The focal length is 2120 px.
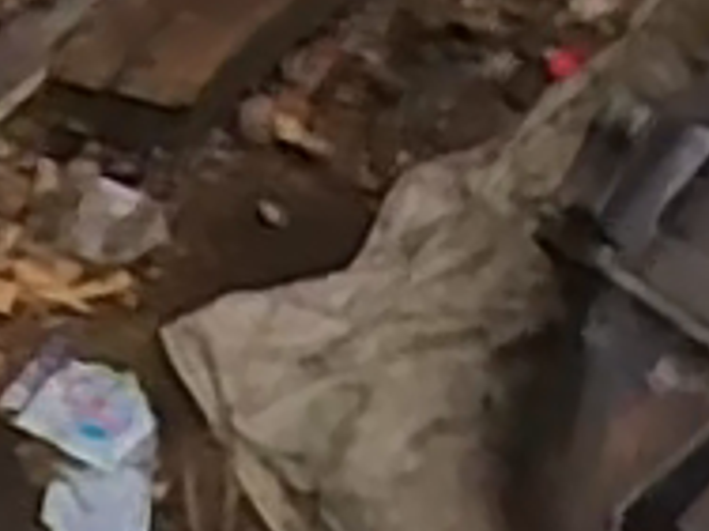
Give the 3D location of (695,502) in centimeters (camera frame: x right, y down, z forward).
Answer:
(12.3, 8.6, 78.0)

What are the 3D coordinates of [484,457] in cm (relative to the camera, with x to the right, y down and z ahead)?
(5.8, 8.7, 96.0)

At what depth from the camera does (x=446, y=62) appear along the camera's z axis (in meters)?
1.811

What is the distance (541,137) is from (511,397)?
17.6 centimetres

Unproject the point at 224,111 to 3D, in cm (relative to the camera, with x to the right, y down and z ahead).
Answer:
(-10.6, -12.6, 172.7)

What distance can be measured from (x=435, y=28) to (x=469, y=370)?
2.852 feet

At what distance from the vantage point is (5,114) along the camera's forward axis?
168.4 centimetres

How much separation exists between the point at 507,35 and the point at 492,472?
0.930 m

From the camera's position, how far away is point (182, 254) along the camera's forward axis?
1666 mm

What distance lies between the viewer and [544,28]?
1.850m

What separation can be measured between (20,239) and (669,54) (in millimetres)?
695

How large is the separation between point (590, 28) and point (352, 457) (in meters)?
0.944

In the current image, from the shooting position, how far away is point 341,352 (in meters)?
1.009

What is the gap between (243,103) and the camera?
68.41 inches

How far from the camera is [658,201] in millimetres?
849

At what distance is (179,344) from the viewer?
100.5 centimetres

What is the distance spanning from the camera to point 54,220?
1664 millimetres
